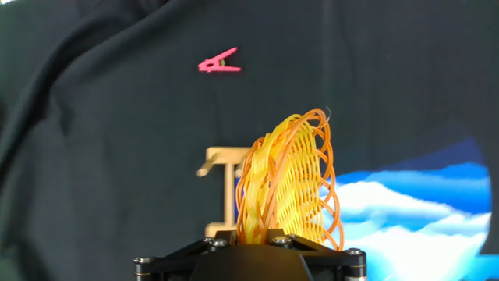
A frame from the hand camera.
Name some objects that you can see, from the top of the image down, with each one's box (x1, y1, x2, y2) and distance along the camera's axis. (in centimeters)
- pink clothespin: [198, 48, 241, 73], 47.8 cm
- light wooden stand: [197, 147, 250, 237], 49.6 cm

